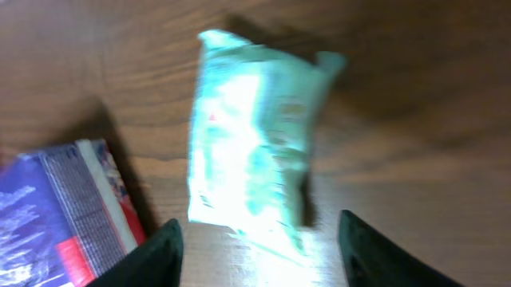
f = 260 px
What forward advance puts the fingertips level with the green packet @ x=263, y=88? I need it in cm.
4.6 centimeters
